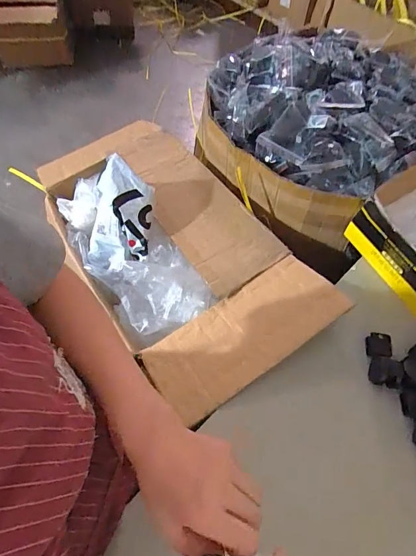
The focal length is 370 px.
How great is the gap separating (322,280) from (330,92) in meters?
0.444

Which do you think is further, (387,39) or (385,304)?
(387,39)

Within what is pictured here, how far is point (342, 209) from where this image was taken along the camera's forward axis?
0.695 metres

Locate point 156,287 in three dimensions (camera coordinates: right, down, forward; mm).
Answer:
(-100, 18, 718)

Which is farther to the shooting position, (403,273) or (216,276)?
(216,276)

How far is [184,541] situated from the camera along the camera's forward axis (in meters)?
0.330

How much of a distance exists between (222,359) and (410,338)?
0.298m

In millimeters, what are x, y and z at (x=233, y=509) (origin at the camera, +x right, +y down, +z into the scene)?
(22, 196, 317)

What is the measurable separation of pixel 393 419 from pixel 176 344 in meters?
0.352

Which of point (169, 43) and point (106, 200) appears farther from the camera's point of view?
point (169, 43)

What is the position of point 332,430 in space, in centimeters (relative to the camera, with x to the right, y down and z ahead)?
(19.4, 23.8, 58.3)

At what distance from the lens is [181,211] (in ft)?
2.579

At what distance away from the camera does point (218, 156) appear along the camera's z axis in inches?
34.09

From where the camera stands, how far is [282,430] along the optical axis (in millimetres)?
569

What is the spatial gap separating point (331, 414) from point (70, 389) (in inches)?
16.68

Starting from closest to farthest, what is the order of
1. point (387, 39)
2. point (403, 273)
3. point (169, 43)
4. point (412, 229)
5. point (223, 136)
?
point (403, 273) < point (412, 229) < point (223, 136) < point (387, 39) < point (169, 43)

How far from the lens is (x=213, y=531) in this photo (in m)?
0.313

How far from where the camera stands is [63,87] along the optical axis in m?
2.098

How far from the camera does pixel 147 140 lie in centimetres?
91.6

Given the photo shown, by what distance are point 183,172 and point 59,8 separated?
2021 millimetres

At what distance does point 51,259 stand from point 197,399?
299 mm

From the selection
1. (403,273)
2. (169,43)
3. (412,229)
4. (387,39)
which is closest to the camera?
(403,273)

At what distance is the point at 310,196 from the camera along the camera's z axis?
70.7 centimetres
